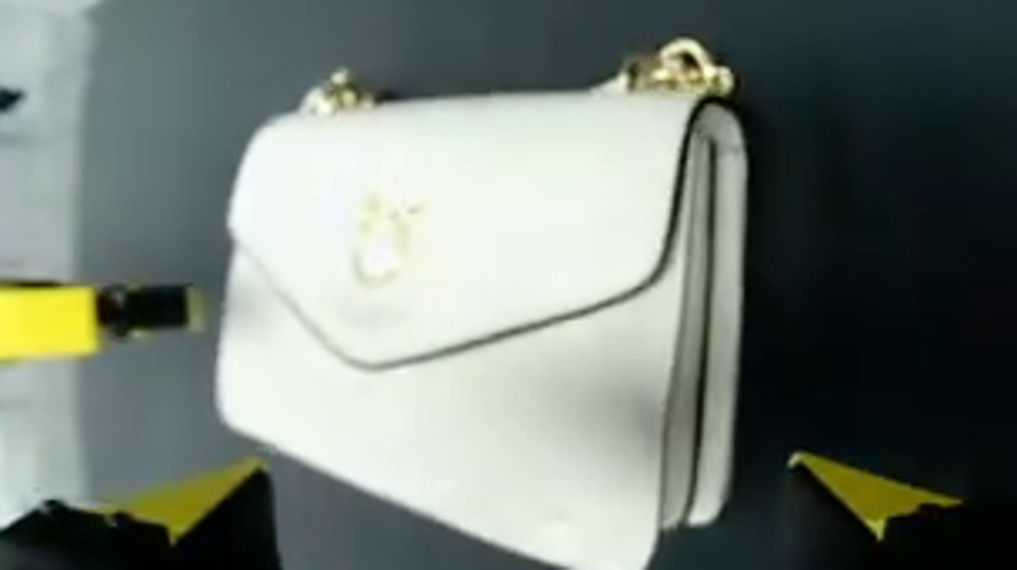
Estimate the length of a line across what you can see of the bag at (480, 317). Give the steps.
Actual size ≈ 13.3 cm
Opposite edges: (471, 536), (490, 96)
Size in the image = √((490 − 471)² + (536 − 96)²) = 440 px
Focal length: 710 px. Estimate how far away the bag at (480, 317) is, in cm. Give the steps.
Depth = focal length × actual size / size in the image = 710 × 13.3 / 440 = 21.5 cm
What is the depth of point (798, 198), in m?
0.20
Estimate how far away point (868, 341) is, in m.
0.19
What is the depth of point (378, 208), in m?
0.23
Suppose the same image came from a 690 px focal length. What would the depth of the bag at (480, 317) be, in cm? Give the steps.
Depth = focal length × actual size / size in the image = 690 × 13.3 / 440 = 20.9 cm
